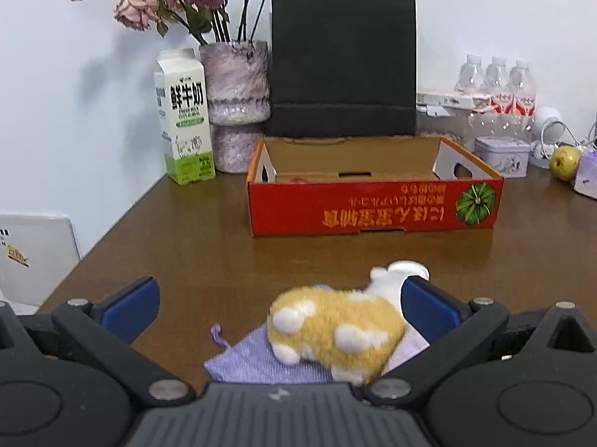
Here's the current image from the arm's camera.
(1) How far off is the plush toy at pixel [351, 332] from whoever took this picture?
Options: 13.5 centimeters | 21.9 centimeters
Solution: 21.9 centimeters
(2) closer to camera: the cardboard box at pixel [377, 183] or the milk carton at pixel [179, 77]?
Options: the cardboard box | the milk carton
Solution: the cardboard box
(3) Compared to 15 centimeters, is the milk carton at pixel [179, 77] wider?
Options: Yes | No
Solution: No
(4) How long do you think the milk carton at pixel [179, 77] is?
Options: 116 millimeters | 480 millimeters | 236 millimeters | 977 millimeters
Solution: 236 millimeters
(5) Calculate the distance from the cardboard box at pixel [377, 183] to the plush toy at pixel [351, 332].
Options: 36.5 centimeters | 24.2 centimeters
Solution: 24.2 centimeters
